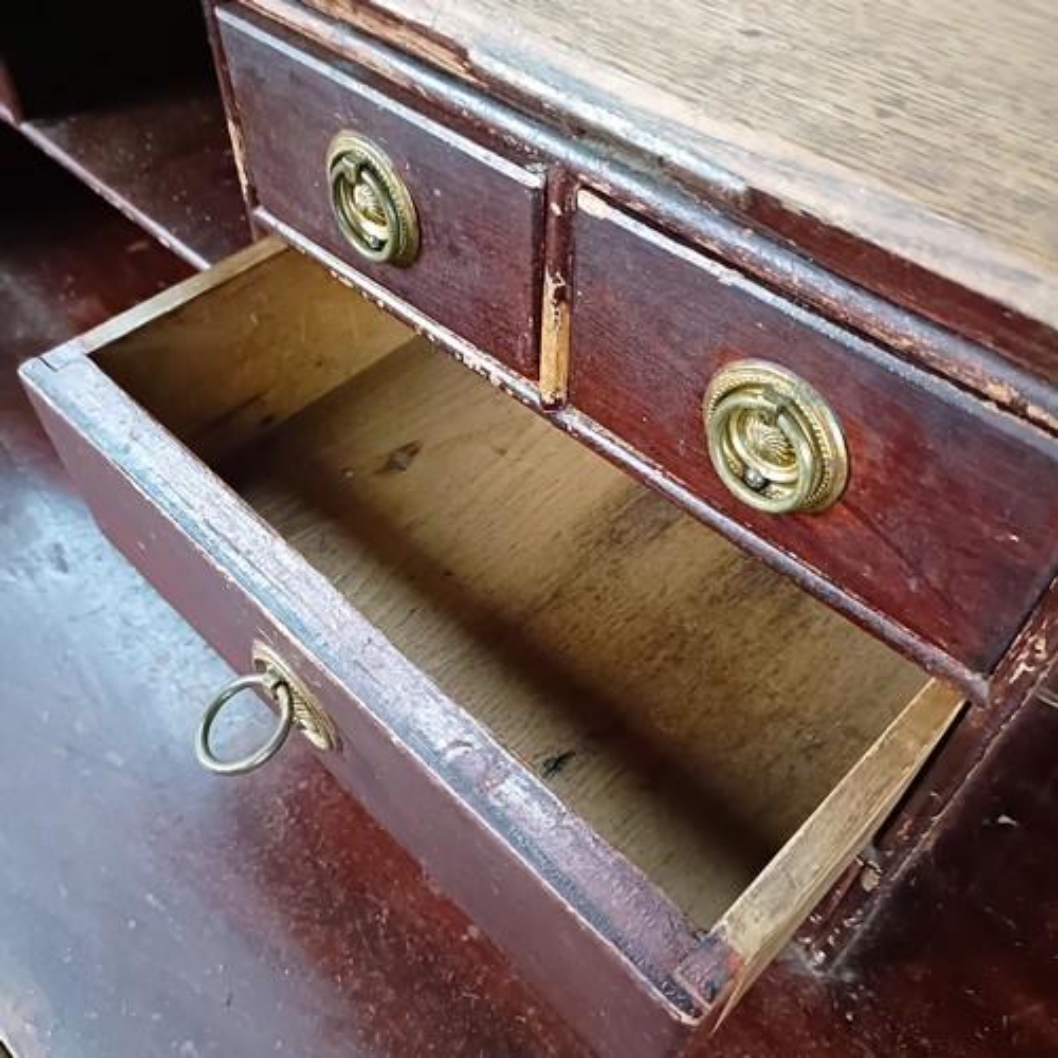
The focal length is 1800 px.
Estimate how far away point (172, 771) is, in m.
0.536
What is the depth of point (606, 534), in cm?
57.4
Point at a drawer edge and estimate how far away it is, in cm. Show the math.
Location: (333, 669)
Edge pixels: (28, 365), (688, 1031)
Size in the image = sqrt((688 - 28)^2 + (1031 - 365)^2) = 938 px
Actual size: about 22.5 cm
Depth = focal length * actual size / size in the image = 1800 * 22.5 / 938 = 43.2 cm
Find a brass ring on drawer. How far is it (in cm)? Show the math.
Location: (773, 439)
Edge pixels: (720, 371), (828, 506)
Size in the image = sqrt((828 - 720)^2 + (506 - 371)^2) = 173 px
Actual size: about 3.9 cm
Depth = focal length * actual size / size in the image = 1800 * 3.9 / 173 = 40.6 cm
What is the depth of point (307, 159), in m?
0.484
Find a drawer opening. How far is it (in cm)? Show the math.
Location: (527, 578)
Edge pixels: (178, 312), (864, 838)
Size in the image = sqrt((864 - 178)^2 + (838 - 312)^2) = 864 px
Actual size: about 26.5 cm
Depth = focal length * actual size / size in the image = 1800 * 26.5 / 864 = 55.2 cm
